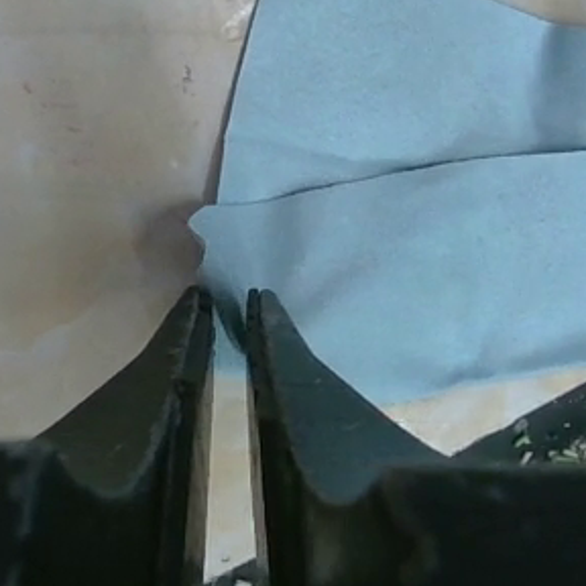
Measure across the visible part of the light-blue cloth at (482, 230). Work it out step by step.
Physical size ~ 8.6 cm
Edges: (428, 396), (550, 22)
Size in pixels = sqrt((550 - 428)**2 + (396 - 22)**2) = 393 px
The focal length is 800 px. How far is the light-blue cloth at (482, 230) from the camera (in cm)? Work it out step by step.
Depth = focal length * physical size / size in pixels = 800 * 8.6 / 393 = 17.5 cm
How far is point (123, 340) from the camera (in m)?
0.157
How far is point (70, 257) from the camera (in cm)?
14.9
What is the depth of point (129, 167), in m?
0.149
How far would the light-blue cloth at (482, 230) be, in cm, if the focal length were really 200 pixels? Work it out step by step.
Depth = focal length * physical size / size in pixels = 200 * 8.6 / 393 = 4.4 cm
